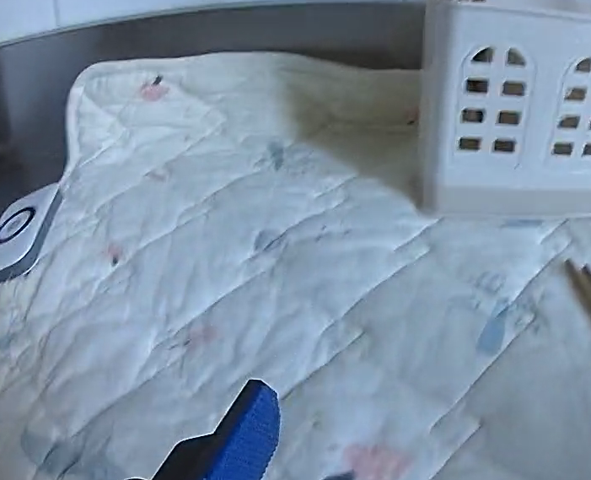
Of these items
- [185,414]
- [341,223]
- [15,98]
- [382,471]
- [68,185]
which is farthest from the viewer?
[15,98]

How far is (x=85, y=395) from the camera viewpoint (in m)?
0.237

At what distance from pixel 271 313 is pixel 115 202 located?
0.180 metres

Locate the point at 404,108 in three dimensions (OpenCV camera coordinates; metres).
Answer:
(0.089, -0.112, 0.425)

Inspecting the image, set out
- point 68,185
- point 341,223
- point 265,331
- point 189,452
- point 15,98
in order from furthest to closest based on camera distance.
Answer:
point 15,98 → point 68,185 → point 341,223 → point 265,331 → point 189,452

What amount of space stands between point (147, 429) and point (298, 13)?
337 millimetres

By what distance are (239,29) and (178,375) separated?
11.71 inches

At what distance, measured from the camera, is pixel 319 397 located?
0.741ft

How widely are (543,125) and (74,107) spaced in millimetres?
397

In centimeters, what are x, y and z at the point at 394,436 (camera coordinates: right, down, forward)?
(3.8, 8.3, 20.5)

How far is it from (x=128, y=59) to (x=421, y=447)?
0.404m

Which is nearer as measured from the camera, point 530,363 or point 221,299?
point 530,363

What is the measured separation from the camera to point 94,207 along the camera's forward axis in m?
0.382

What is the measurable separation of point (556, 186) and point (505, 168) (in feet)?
0.132

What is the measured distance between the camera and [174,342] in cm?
26.2

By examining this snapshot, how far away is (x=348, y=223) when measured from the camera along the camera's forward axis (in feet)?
1.092

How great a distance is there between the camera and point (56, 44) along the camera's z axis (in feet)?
1.452

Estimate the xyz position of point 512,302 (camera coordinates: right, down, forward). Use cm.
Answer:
(11.6, 3.4, 26.2)

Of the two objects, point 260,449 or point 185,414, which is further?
point 185,414

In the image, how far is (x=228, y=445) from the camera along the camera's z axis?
9.1 cm

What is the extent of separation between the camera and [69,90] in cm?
46.4

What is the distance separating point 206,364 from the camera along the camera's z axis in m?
0.249

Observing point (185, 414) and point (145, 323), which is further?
point (145, 323)
